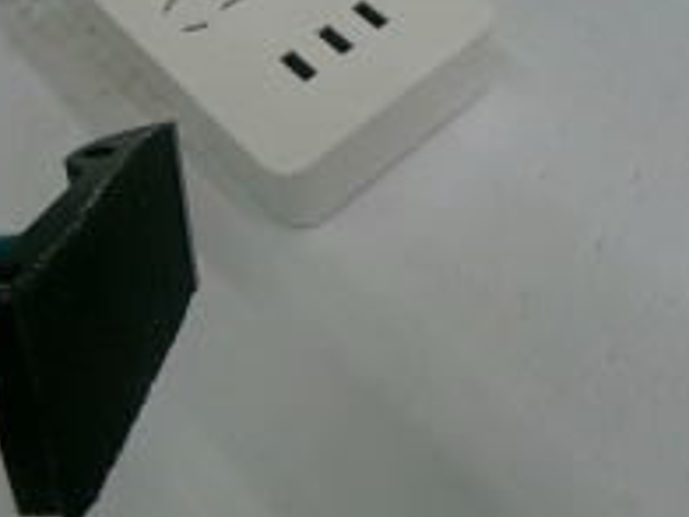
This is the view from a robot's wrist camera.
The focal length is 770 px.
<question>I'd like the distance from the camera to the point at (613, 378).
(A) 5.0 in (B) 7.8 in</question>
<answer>(B)</answer>
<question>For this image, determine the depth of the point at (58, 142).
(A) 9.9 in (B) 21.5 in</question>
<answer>(A)</answer>
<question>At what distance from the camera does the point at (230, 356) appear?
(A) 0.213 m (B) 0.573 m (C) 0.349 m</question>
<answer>(A)</answer>
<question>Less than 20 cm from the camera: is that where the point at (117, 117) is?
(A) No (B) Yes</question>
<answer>(A)</answer>
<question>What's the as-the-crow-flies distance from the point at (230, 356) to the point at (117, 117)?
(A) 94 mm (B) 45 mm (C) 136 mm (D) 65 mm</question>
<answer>(A)</answer>
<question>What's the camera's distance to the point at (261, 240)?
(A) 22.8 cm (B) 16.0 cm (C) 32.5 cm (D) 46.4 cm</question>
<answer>(A)</answer>
